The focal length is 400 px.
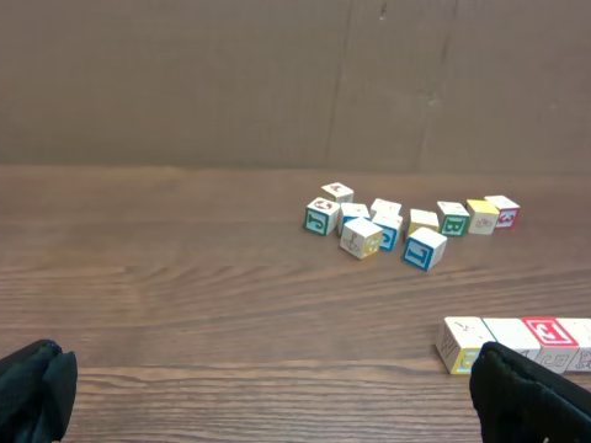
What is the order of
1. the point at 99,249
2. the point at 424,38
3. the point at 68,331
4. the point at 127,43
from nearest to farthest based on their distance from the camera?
the point at 68,331 < the point at 99,249 < the point at 127,43 < the point at 424,38

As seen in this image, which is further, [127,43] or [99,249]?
[127,43]

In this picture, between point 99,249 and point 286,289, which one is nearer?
point 286,289

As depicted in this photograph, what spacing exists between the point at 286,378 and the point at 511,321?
180 mm

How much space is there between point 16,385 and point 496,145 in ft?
2.340

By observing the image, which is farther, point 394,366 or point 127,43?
point 127,43

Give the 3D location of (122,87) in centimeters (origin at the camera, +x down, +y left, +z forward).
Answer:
(-18.8, 24.4, 54.3)

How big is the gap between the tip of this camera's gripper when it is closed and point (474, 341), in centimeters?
25.3

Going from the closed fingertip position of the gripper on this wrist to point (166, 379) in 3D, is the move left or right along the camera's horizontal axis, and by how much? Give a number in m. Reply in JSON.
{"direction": "left", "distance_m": 0.082}

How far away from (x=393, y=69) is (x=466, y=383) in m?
0.431

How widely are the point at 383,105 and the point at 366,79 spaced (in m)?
0.048

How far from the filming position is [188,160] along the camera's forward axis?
60.9 cm

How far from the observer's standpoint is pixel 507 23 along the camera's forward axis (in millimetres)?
568

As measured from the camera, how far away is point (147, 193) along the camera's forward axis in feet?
1.688

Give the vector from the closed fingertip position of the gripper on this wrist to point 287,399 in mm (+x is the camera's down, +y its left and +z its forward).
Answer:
(88, -3, 179)

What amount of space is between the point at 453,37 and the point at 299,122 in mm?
238

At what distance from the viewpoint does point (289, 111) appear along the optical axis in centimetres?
58.9

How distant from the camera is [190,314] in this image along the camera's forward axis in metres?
0.332

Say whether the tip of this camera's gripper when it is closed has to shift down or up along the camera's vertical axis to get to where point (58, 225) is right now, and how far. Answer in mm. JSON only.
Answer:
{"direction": "up", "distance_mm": 29}

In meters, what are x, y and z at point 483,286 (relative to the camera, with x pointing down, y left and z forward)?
(0.064, -0.184, 0.412)

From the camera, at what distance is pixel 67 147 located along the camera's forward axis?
1.884 feet

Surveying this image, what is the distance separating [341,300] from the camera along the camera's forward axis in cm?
37.0

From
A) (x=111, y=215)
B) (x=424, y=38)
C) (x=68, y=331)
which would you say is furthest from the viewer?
(x=424, y=38)

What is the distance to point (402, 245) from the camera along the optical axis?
0.461 metres

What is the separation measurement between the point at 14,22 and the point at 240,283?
1.508 feet

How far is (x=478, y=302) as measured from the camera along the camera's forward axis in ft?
1.273

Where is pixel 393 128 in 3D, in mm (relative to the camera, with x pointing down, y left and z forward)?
(-141, -147, 623)
